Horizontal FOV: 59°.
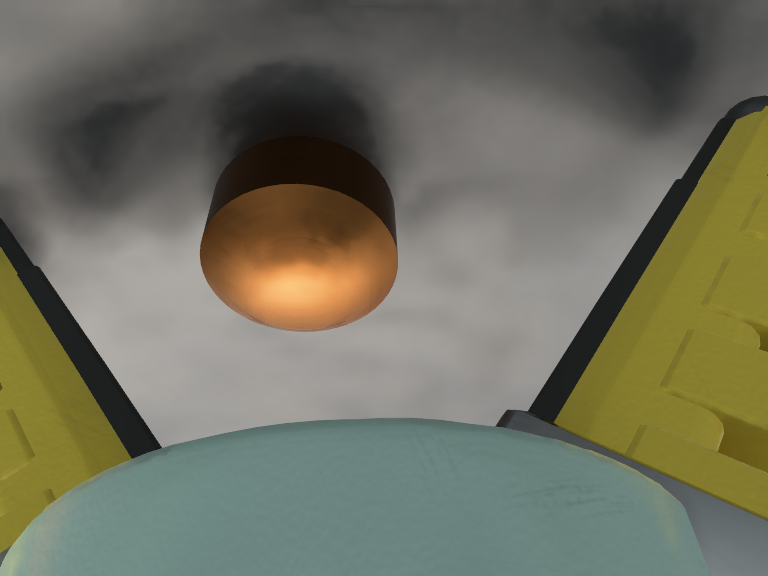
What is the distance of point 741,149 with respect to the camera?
3.59 inches

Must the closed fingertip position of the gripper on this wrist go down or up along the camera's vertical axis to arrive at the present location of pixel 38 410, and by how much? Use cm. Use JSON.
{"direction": "down", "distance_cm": 2.4}

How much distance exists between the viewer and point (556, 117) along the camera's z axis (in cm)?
12.2

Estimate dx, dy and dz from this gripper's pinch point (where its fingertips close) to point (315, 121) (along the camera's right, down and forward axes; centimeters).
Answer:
(-0.8, -1.9, 0.3)

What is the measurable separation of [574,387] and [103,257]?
107 mm

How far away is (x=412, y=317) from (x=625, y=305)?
0.08 metres

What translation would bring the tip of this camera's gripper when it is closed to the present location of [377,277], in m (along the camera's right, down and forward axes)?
(0.003, 0.008, 0.005)

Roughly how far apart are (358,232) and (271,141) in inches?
0.95

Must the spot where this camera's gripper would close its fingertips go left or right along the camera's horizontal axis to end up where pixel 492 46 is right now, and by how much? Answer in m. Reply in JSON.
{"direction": "right", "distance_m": 0.022}

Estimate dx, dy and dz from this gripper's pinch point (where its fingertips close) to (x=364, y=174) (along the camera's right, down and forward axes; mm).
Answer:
(0, -10, 5)

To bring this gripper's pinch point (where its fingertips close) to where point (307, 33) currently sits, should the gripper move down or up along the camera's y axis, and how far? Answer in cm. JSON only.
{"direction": "up", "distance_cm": 3.1}

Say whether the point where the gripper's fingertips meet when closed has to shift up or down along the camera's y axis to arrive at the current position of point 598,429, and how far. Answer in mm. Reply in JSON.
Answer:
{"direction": "down", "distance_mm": 23}

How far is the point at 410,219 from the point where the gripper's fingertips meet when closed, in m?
0.02

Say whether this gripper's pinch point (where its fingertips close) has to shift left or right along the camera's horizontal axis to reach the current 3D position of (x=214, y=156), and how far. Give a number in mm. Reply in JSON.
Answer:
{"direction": "left", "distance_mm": 27}

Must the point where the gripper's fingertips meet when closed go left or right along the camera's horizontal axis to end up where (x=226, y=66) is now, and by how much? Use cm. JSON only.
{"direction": "left", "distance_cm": 2.2}

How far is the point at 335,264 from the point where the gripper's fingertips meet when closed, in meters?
0.008

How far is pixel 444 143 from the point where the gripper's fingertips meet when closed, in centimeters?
2.3

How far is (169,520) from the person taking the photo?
44mm

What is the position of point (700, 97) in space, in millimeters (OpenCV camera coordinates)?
(56, -34, 120)

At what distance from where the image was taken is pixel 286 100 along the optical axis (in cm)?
11.8
